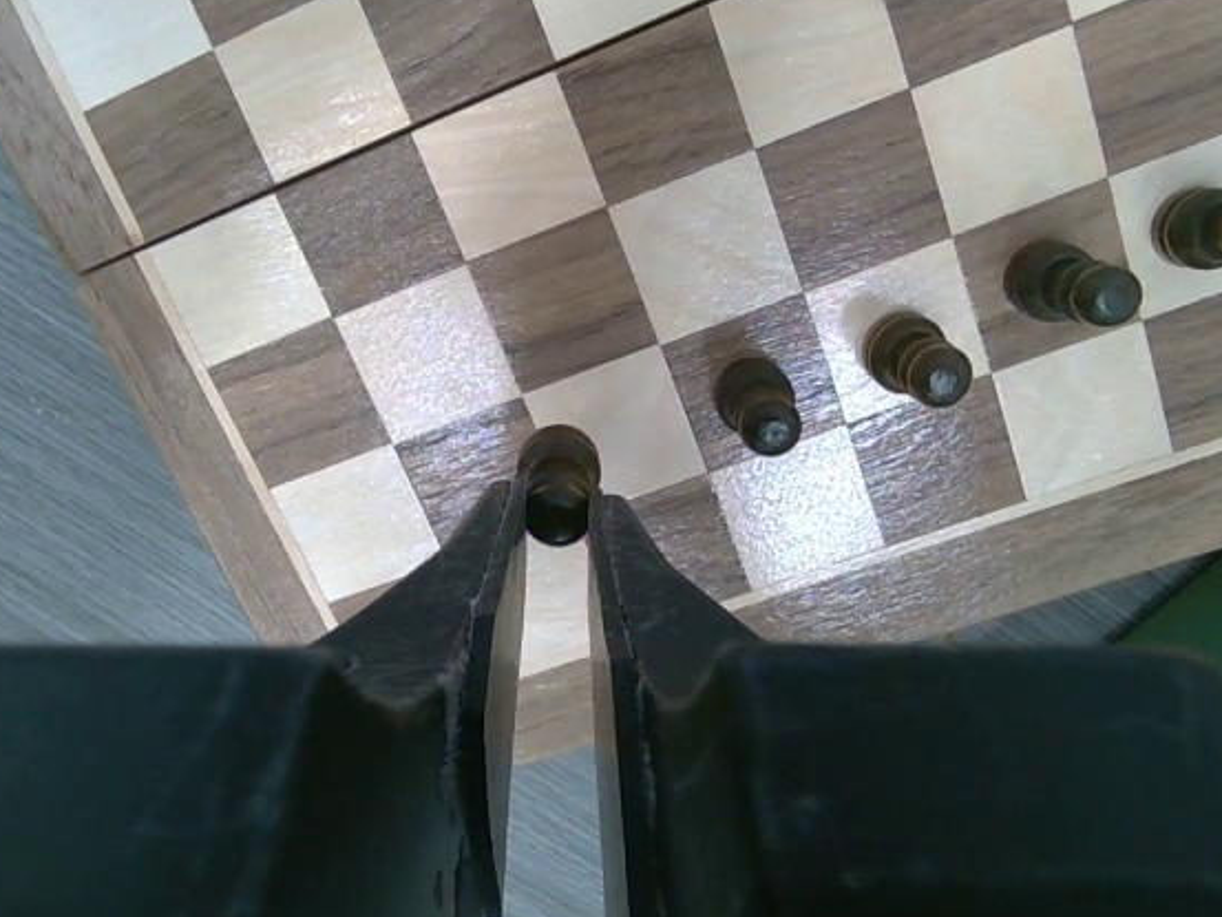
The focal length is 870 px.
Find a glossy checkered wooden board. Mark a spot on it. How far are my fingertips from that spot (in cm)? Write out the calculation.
Where the fingertips would meet: at (554, 514), depth ≈ 14.9 cm
Glossy checkered wooden board: at (825, 151), depth ≈ 16.5 cm
Ahead = object depth − fingertip depth = 16.5 − 14.9 = 1.6 cm
Right of the fingertips ≈ 5.2 cm
Down from the fingertips ≈ -6.8 cm
Straight-line distance = √(ahead² + right² + down²) = √(1.6² + 5.2² + (-6.8)²) = 8.7 cm
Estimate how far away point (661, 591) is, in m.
0.10
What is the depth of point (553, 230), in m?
0.17
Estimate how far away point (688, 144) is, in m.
0.17
